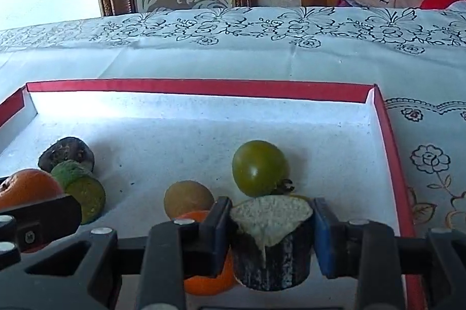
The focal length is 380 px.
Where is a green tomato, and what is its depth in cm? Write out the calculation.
Position in the image: (260, 166)
Edges: (232, 173), (288, 163)
Apparent size = sqrt((288 - 232)**2 + (173 - 163)**2) = 57 px
Physical size ~ 3.3 cm
Depth = focal length * physical size / apparent size = 380 * 3.3 / 57 = 22.0 cm
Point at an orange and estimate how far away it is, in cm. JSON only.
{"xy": [26, 186], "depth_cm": 14.5}
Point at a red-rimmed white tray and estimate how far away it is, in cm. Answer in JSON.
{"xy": [153, 133], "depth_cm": 28.6}
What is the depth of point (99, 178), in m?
0.246
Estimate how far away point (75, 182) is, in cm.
20.3
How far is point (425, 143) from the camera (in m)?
0.266
